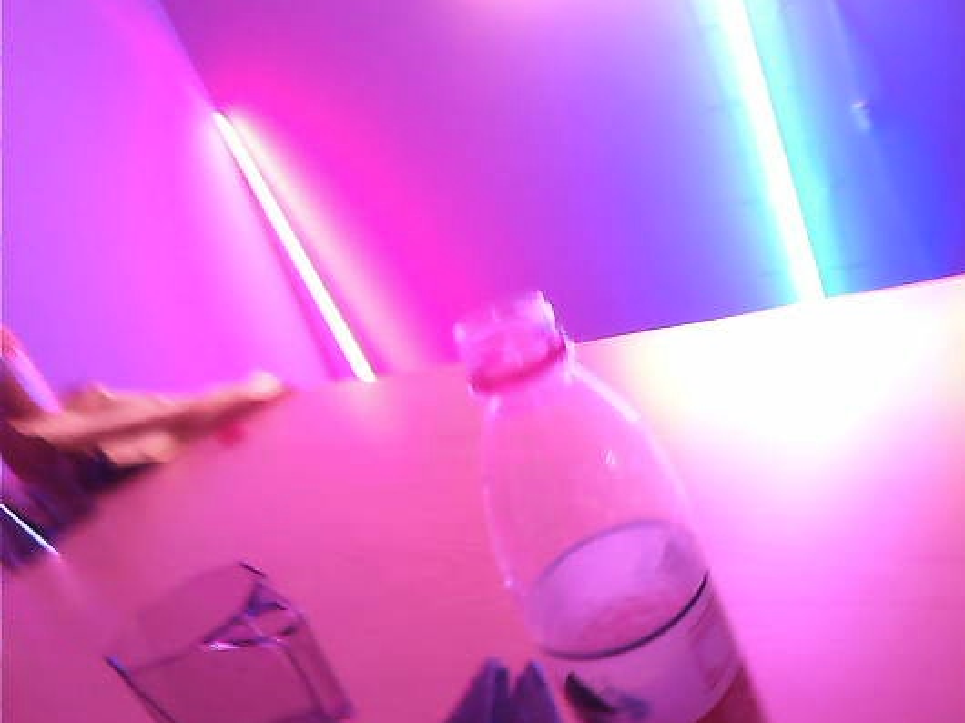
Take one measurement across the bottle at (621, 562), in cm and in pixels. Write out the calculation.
Real size ~ 5.8 cm
Opposite edges: (517, 600), (692, 538)
Apparent size = sqrt((692 - 517)**2 + (600 - 538)**2) = 186 px
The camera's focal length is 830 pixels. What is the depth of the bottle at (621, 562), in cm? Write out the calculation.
Depth = focal length * real size / apparent size = 830 * 5.8 / 186 = 25.9 cm
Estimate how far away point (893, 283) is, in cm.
191.3
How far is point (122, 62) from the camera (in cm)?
222.8
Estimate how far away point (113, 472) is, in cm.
107.3
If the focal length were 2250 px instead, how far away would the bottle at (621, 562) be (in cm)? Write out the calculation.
Depth = focal length * real size / apparent size = 2250 * 5.8 / 186 = 70.2 cm
